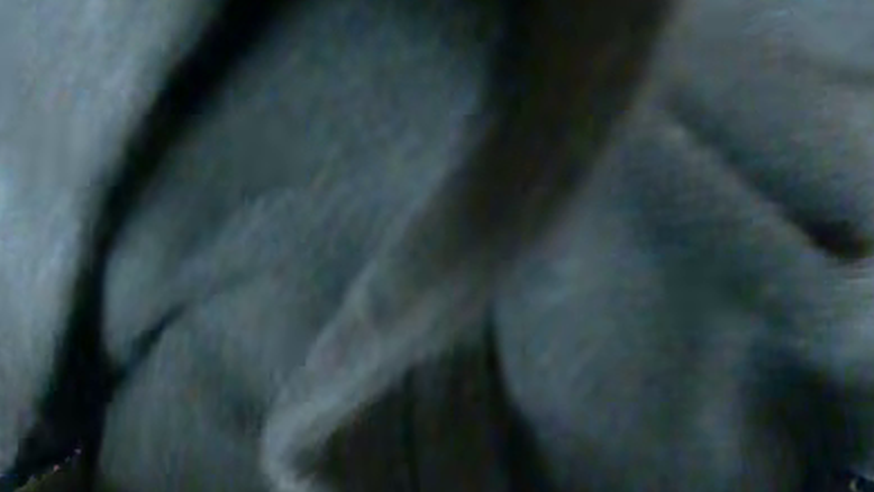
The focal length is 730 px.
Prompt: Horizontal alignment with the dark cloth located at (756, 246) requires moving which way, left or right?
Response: right

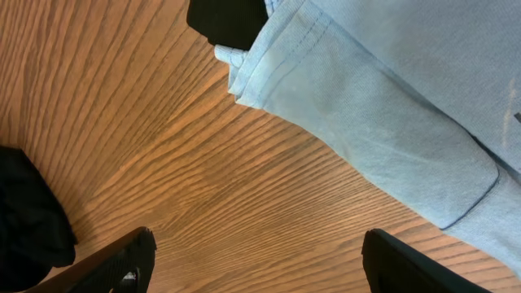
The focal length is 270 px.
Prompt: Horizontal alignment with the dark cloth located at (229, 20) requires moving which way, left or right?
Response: left

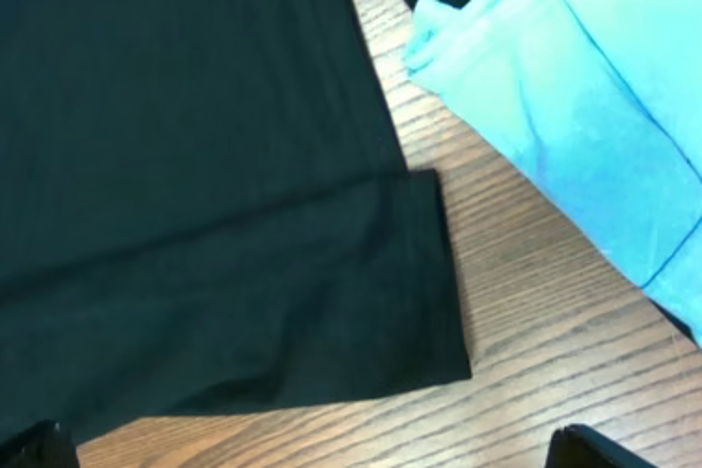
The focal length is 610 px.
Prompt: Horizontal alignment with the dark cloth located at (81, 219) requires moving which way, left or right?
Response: left

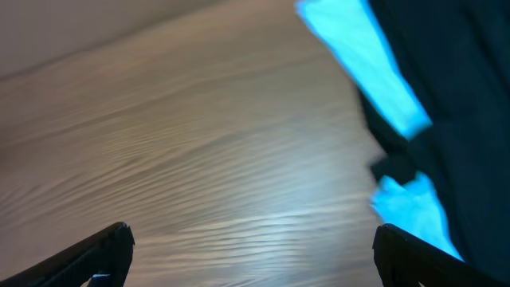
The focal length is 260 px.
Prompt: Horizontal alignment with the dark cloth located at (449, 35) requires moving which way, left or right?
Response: right

